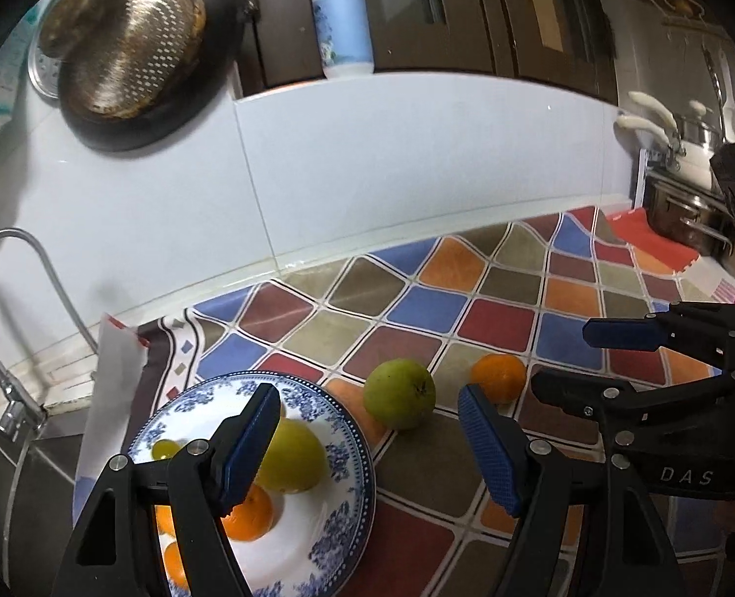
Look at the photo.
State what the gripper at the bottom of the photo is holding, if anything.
Nothing, its jaws are open.
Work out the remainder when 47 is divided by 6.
The remainder is 5, because 6 times 7 is 42 and 47 minus 42 is 5.
How far do you reckon the spot at <114, 368> is from the green round fruit at <399, 400>?
Best guess: 0.300 meters.
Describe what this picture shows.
Black gripper jaws reach over a kitchen counter with a colourful diamond-patterned cover, where round fruit sits on and beside a blue and white plate, with a sink to the left and cookware in the background.
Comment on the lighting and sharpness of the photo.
The scene is lit well enough to make out the main objects, though the image is a little soft and the corners are dark.
How far from the camera would you say the yellow-green fruit at <298, 456> is?
About 0.152 meters from the camera.
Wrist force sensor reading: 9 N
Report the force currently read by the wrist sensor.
The wrist force sensor reads 9 N.
Depth comparison between the green round fruit at <399, 400> and the spot at <114, 368>: which is farther?
The more distant is the spot at <114, 368>.
